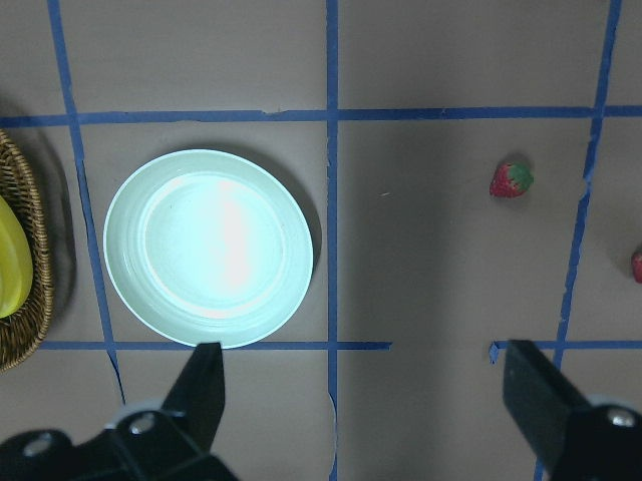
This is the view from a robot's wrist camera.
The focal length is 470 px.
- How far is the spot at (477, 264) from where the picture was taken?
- around 462 millimeters
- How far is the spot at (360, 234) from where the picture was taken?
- around 454 millimeters
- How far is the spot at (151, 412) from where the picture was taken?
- around 105 millimeters
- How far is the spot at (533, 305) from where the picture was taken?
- around 475 millimeters
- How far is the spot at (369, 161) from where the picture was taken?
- around 432 millimeters
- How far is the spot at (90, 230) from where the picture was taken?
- around 457 millimeters
